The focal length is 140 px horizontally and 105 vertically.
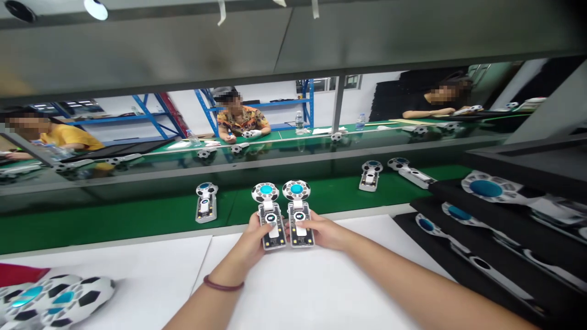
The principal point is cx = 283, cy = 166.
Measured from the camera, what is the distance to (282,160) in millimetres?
814

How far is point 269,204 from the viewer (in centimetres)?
32.2

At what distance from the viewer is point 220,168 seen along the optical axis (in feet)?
2.267

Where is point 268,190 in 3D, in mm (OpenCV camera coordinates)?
(-35, 73, 329)

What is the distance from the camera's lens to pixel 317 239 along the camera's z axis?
0.294 meters

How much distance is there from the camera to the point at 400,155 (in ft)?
3.084

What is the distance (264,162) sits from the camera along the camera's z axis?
788mm

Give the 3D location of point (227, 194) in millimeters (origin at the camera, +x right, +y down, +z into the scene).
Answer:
(-197, 133, 502)

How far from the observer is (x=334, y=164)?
3.776 ft

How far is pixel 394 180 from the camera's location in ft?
1.758

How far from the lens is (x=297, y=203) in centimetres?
32.2
